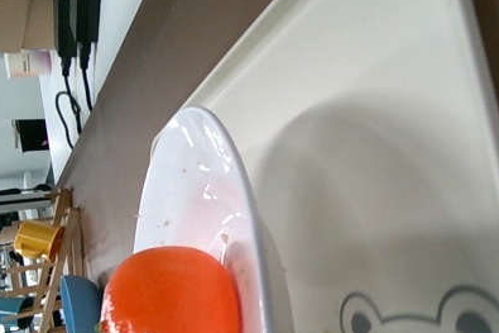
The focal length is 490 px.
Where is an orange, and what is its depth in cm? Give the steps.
Pixel: (169, 313)
Edges: (101, 332), (239, 320)
Span in pixels = √((239 − 101)² + (332 − 320)²) = 139 px
True span ≈ 5.6 cm
Depth = focal length × true span ÷ span in pixels = 490 × 5.6 ÷ 139 = 19.7 cm
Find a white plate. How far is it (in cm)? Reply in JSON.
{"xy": [197, 204], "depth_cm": 24.4}
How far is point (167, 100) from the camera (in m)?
0.434
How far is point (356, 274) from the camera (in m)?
0.232
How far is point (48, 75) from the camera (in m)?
1.261
